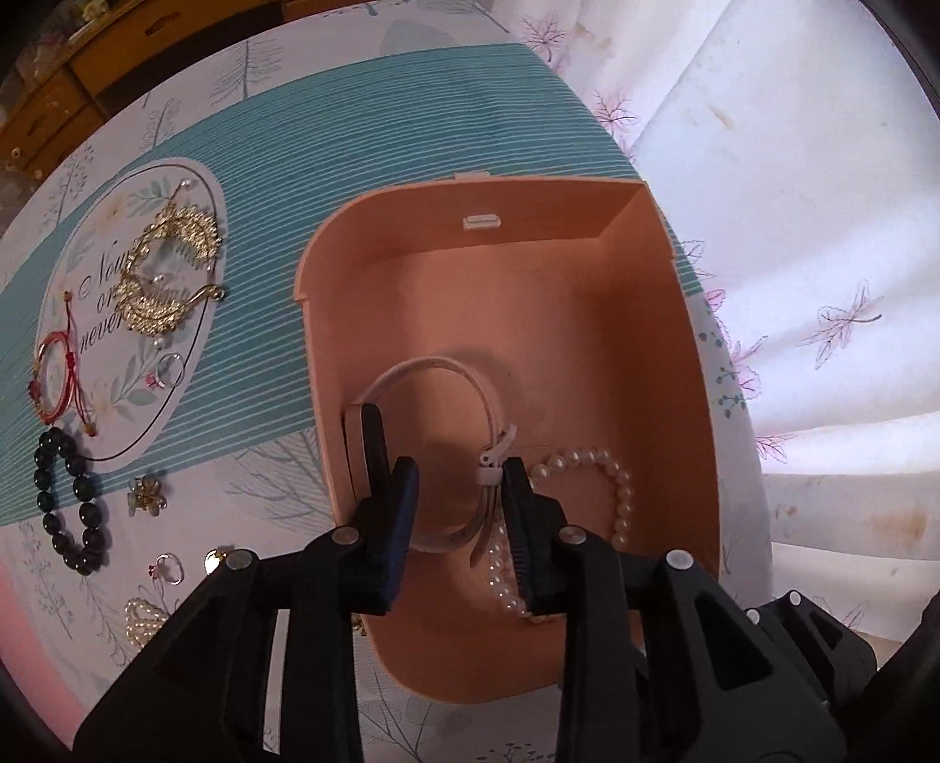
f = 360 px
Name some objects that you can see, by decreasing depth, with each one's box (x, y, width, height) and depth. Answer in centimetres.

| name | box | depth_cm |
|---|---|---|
| silver ring | [153, 352, 33, 37] | 13.3 |
| white pearl bracelet | [488, 448, 145, 175] | 12.9 |

